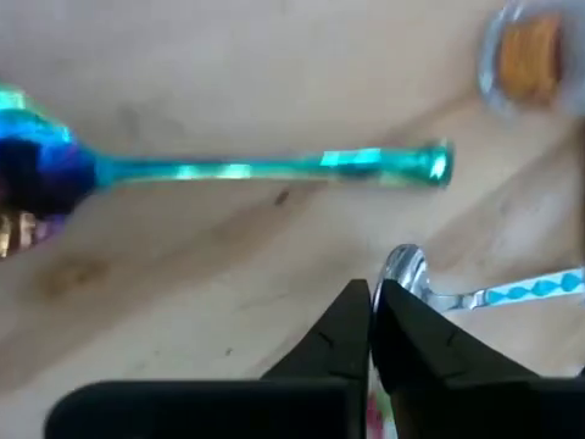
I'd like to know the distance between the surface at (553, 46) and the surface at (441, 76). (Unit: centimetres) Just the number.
4.4
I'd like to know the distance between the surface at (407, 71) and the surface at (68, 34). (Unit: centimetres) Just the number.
8.8
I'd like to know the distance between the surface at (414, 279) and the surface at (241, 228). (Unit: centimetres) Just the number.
7.5
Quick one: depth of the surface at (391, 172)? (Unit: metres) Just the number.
0.126
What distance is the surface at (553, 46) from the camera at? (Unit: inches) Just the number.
5.1
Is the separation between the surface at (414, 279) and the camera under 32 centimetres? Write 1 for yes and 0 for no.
1
